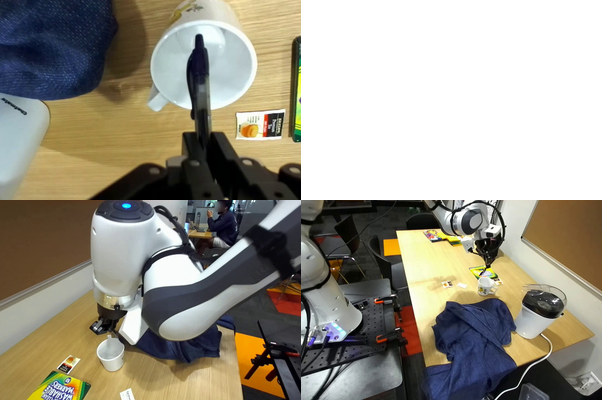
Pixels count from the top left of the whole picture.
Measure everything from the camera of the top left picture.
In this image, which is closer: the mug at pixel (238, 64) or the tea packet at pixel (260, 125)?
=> mug
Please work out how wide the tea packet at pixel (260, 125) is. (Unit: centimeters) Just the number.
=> 6.3
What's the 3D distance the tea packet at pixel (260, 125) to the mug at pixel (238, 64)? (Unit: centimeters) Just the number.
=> 17.4
